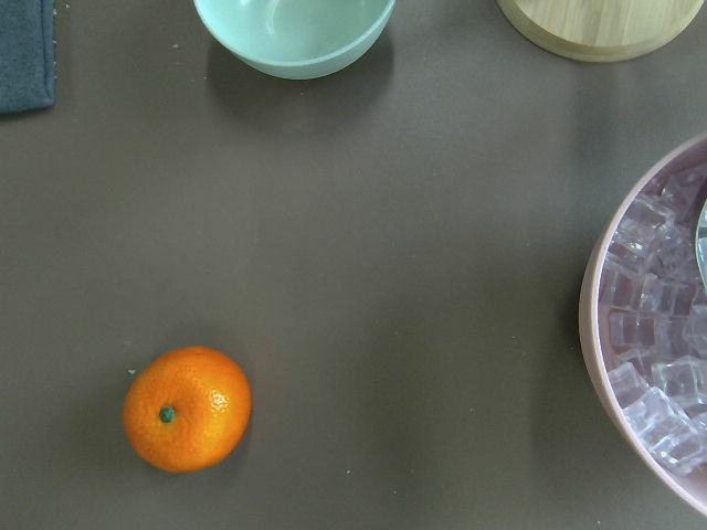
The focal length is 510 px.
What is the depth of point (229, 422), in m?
0.296
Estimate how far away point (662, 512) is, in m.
0.307
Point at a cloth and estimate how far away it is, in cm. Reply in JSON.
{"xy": [25, 19], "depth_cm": 38.2}
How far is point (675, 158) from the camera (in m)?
0.241
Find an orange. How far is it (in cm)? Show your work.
Location: (188, 403)
Endpoints: (145, 367), (230, 452)
Size in the image = sqrt((230 - 145)^2 + (452 - 367)^2) = 120 px
Physical size: about 7.0 cm
Depth = focal length * physical size / size in the image = 510 * 7.0 / 120 = 29.8 cm
